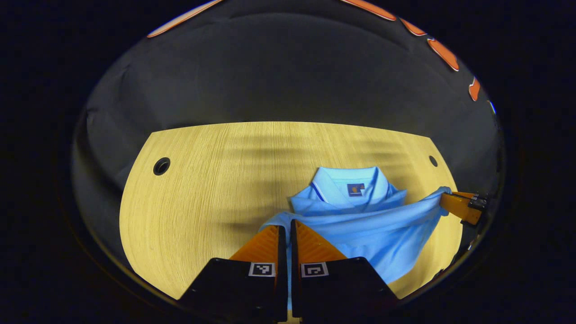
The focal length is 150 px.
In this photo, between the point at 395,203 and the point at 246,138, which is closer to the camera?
the point at 395,203

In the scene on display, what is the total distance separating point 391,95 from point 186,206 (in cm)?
56.9

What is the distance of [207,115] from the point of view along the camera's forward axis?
0.308m

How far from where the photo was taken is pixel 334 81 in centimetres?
25.7

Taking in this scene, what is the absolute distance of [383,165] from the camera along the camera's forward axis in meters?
0.303

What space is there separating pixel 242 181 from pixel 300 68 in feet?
0.914

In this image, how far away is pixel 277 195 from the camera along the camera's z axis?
24.2 centimetres

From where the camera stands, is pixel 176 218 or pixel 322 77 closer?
pixel 176 218

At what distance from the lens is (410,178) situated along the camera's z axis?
0.283m

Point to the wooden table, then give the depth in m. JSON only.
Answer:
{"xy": [216, 189], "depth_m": 0.235}

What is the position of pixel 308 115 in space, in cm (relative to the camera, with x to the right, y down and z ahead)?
(5.3, -14.6, 34.8)

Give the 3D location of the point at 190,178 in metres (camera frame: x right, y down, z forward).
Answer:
(-0.198, 0.030, 0.242)

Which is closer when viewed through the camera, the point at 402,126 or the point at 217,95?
the point at 217,95

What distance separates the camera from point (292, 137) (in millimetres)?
329

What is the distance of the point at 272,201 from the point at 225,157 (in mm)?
144

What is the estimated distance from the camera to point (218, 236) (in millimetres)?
186

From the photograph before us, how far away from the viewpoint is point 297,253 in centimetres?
8.9

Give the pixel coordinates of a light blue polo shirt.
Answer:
(360, 220)

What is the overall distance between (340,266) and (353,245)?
0.158 metres

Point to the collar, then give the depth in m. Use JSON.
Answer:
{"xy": [346, 186], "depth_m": 0.250}
